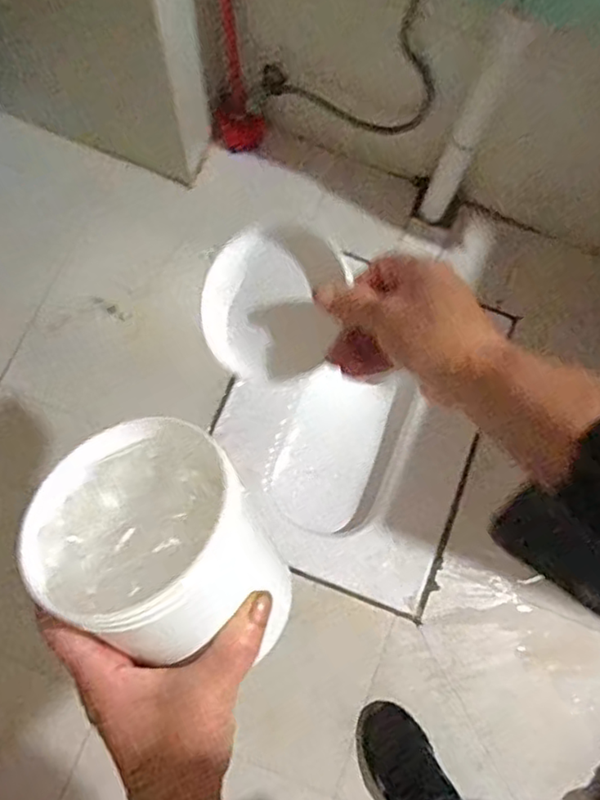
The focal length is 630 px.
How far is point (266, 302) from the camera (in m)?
0.456
